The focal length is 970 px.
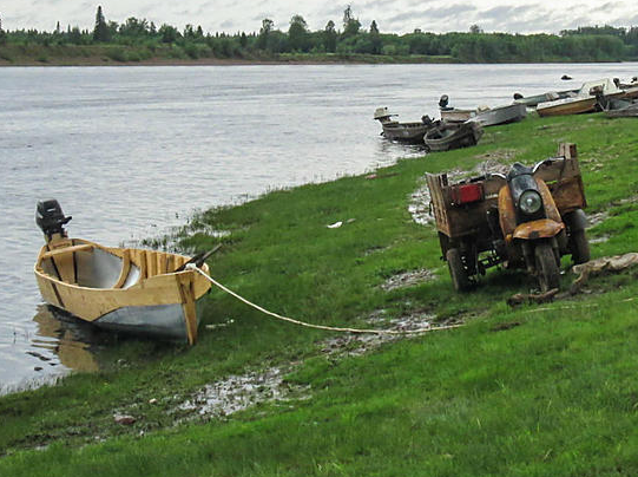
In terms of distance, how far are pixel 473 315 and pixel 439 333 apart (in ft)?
3.50

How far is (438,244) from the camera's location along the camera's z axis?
21.8m

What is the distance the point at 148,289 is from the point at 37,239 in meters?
15.1

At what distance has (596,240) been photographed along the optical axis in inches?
738

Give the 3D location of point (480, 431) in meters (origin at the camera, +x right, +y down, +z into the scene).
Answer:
(1.56, 1.86, 9.41)

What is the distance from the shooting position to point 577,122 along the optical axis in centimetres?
4815

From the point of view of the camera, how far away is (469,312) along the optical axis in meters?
15.5

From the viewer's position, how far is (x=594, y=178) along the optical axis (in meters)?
25.7

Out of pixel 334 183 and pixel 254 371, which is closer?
pixel 254 371

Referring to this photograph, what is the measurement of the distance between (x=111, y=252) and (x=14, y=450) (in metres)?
11.6

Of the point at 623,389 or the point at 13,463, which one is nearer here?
the point at 623,389

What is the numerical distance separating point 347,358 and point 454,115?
42.5 m

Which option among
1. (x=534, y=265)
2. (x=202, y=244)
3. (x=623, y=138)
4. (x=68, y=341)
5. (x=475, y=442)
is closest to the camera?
(x=475, y=442)

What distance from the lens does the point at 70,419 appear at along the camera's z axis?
14.4 metres

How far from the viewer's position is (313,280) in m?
21.0

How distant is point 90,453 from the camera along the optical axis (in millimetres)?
11811

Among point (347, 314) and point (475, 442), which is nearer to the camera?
point (475, 442)

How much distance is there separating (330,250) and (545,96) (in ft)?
145

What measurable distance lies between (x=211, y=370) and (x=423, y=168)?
2372 cm

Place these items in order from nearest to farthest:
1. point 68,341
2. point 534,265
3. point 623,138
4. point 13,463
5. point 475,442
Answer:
point 475,442 < point 13,463 < point 534,265 < point 68,341 < point 623,138

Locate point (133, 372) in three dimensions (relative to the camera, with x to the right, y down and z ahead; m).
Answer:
(-3.25, 2.35, 17.16)

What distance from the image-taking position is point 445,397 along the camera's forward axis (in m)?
11.0

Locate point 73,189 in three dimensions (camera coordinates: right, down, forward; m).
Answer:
(-11.16, -2.23, 44.16)
